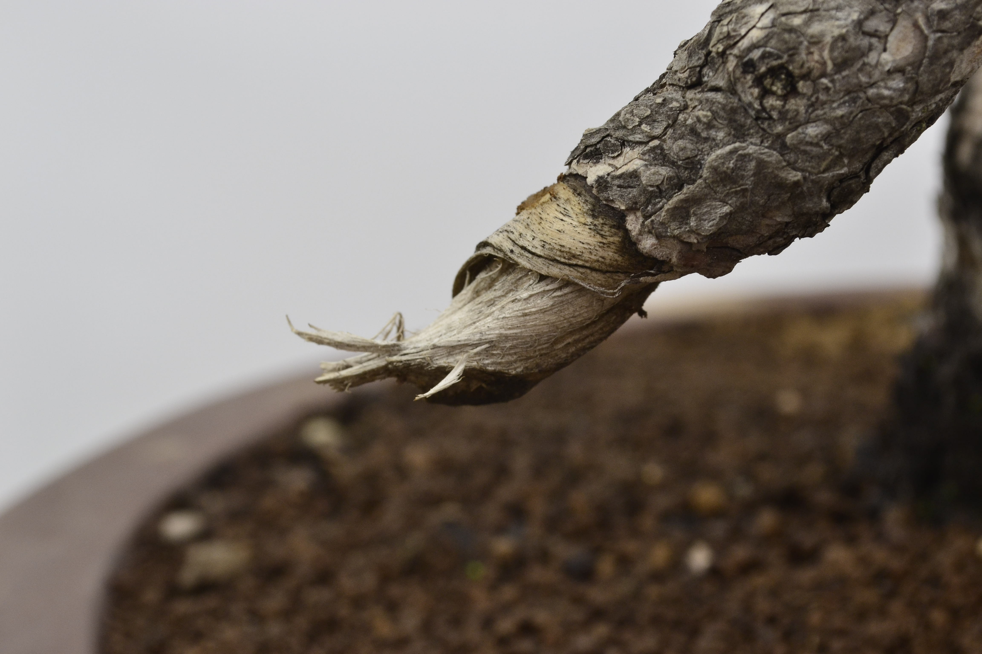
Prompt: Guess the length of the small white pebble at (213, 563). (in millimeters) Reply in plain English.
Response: That's around 10 mm.

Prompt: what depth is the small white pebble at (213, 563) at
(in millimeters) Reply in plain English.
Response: 160 mm or so.

